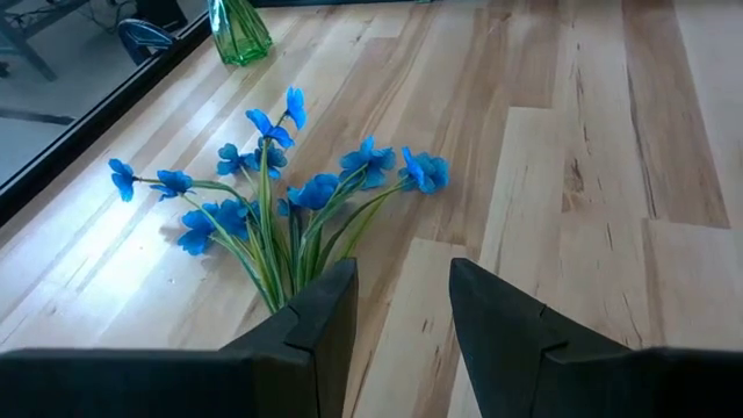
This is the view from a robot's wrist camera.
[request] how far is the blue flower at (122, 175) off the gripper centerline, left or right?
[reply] For the blue flower at (122, 175): 203mm to the left.
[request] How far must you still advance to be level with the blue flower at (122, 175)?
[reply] Approximately 180mm.
